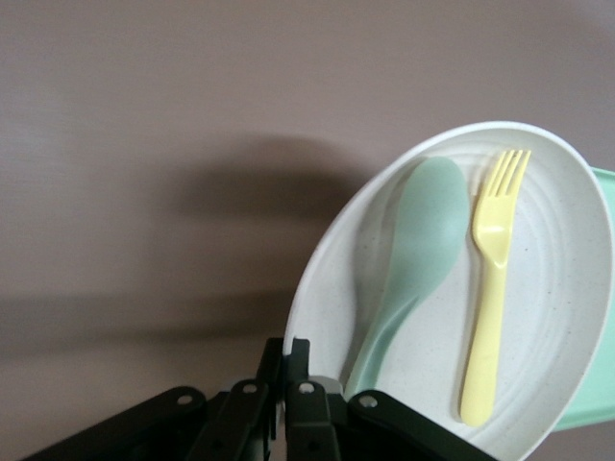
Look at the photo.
the fork @ column 489, row 289 camera range:
204 millimetres
nearest to cam (the plate @ column 567, row 316|the point at column 483, row 106):
the plate @ column 567, row 316
d(the fork @ column 489, row 289, the plate @ column 567, row 316):
69 millimetres
the point at column 235, row 116 camera range:
223 millimetres
depth at the point at column 93, row 211:
202 millimetres
